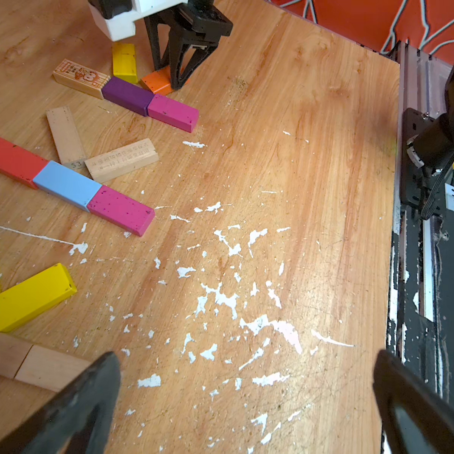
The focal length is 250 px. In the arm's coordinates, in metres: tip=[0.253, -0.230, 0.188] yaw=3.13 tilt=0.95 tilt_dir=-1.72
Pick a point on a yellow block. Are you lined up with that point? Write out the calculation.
Yellow block: at (27, 300)
Where the gripper would land if lowered straight down: (213, 358)
Offset right in the picture ≈ -0.164 m
Offset up in the picture ≈ 0.042 m
Picture right, in the arm's axes = (cos(yaw), sin(yaw)) = (cos(3.13), sin(3.13)) = (-1.000, 0.012)
Picture up, in the arm's axes = (-sin(yaw), cos(yaw)) = (-0.012, -1.000)
Move = offset right · picture right + offset up · picture up = -0.164 · (-1.000, 0.012) + 0.042 · (-0.012, -1.000) = (0.163, -0.044) m
New position = tip + move = (0.253, -0.230) + (0.163, -0.044) = (0.416, -0.274) m
Distance to move = √(0.163² + (-0.044)²) = 0.169 m
Lined up (within 0.02 m)? 0.169 ≥ 0.02, so no
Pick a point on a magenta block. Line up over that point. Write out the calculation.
Magenta block: at (127, 213)
Where the gripper would land if lowered straight down: (213, 358)
Offset right in the picture ≈ -0.099 m
Offset up in the picture ≈ 0.128 m
Picture right, in the arm's axes = (cos(yaw), sin(yaw)) = (cos(3.13), sin(3.13)) = (-1.000, 0.012)
Picture up, in the arm's axes = (-sin(yaw), cos(yaw)) = (-0.012, -1.000)
Move = offset right · picture right + offset up · picture up = -0.099 · (-1.000, 0.012) + 0.128 · (-0.012, -1.000) = (0.097, -0.129) m
New position = tip + move = (0.253, -0.230) + (0.097, -0.129) = (0.350, -0.359) m
Distance to move = √(0.097² + (-0.129)²) = 0.161 m
Lined up before moving (within 0.02 m)? 0.161 ≥ 0.02, so no
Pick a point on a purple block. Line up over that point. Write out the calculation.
Purple block: at (120, 92)
Where the gripper would land if lowered straight down: (213, 358)
Offset right in the picture ≈ -0.139 m
Offset up in the picture ≈ 0.288 m
Picture right, in the arm's axes = (cos(yaw), sin(yaw)) = (cos(3.13), sin(3.13)) = (-1.000, 0.012)
Picture up, in the arm's axes = (-sin(yaw), cos(yaw)) = (-0.012, -1.000)
Move = offset right · picture right + offset up · picture up = -0.139 · (-1.000, 0.012) + 0.288 · (-0.012, -1.000) = (0.136, -0.290) m
New position = tip + move = (0.253, -0.230) + (0.136, -0.290) = (0.389, -0.520) m
Distance to move = √(0.136² + (-0.290)²) = 0.320 m
Lined up before moving (within 0.02 m)? 0.320 ≥ 0.02, so no
